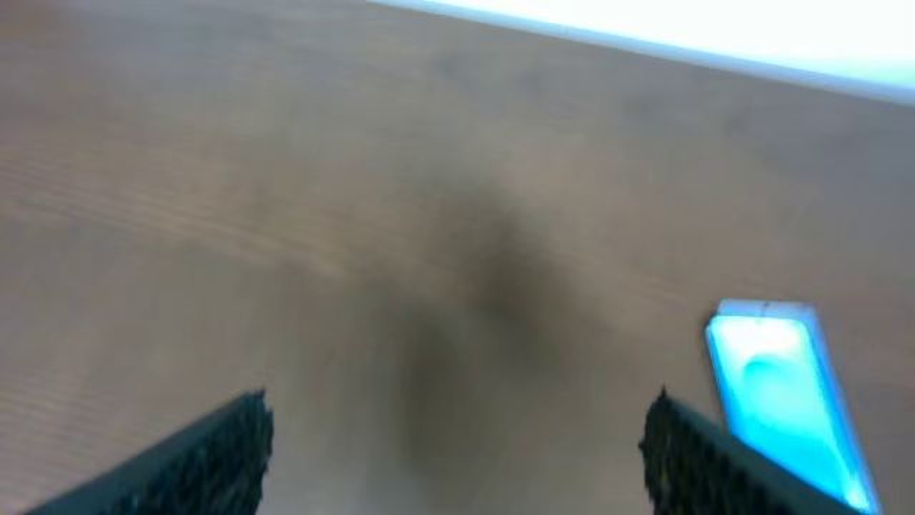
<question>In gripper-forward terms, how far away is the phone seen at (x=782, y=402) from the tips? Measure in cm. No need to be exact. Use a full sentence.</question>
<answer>Ignoring sideways offset, the phone seen at (x=782, y=402) is ahead of the fingertips along the tool axis by 15cm.</answer>
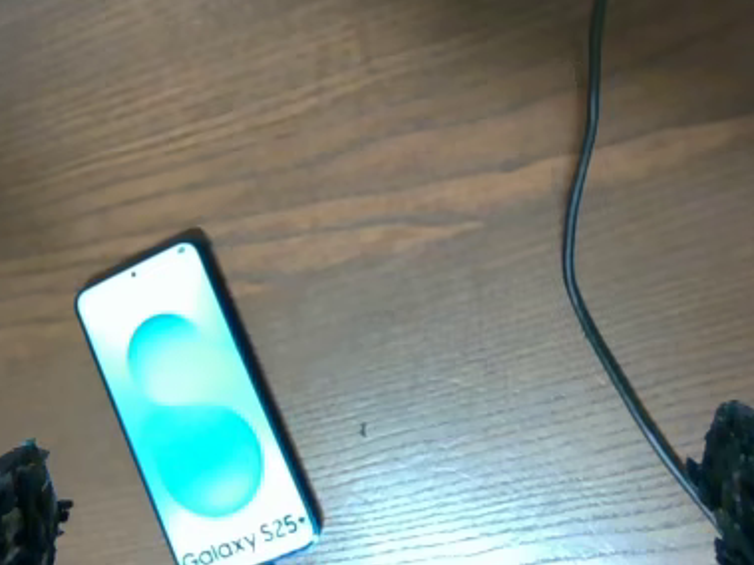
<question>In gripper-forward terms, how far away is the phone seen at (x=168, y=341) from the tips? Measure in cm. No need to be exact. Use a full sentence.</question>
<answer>Ignoring sideways offset, the phone seen at (x=168, y=341) is ahead of the fingertips along the tool axis by 20cm.</answer>
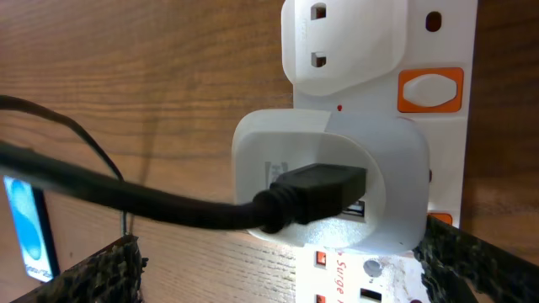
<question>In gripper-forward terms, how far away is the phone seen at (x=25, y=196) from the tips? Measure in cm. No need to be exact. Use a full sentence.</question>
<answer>Ignoring sideways offset, the phone seen at (x=25, y=196) is ahead of the fingertips along the tool axis by 19cm.</answer>
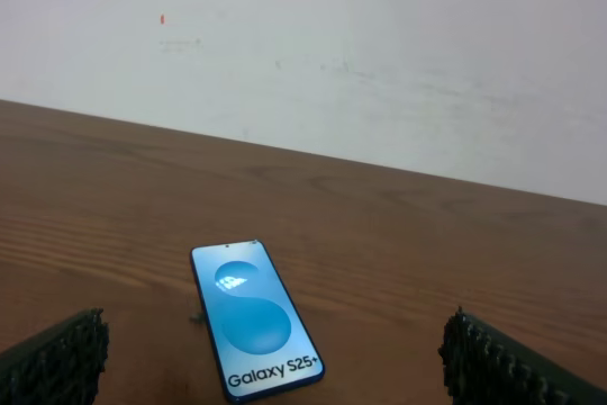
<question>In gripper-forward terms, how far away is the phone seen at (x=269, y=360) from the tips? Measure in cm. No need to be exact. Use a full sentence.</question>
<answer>Ignoring sideways offset, the phone seen at (x=269, y=360) is ahead of the fingertips along the tool axis by 12cm.</answer>
